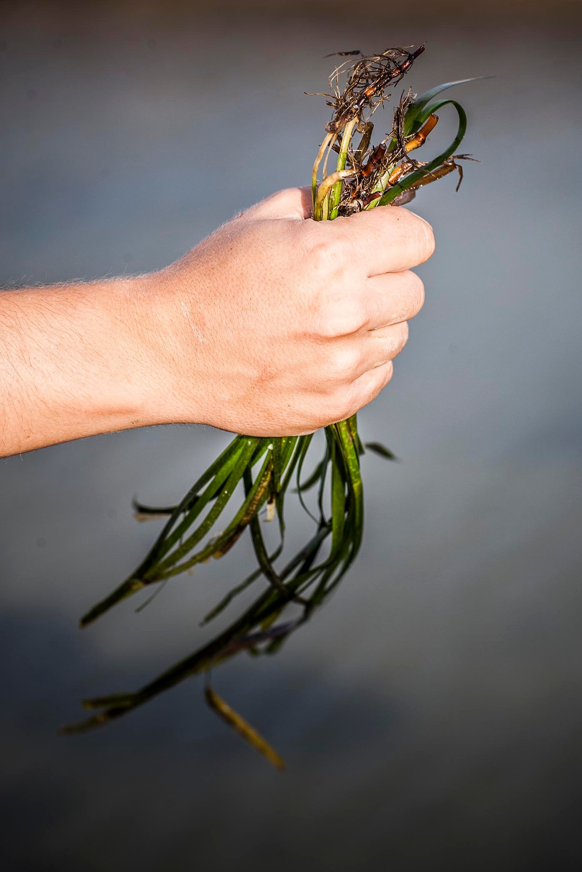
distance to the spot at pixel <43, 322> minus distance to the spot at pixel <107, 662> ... -15.1 cm
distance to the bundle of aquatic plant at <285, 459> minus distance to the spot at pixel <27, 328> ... 5.9 cm
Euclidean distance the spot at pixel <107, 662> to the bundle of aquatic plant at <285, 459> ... 16.6 cm
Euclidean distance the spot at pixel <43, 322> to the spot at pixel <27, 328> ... 0.6 cm
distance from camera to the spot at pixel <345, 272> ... 35.8 cm
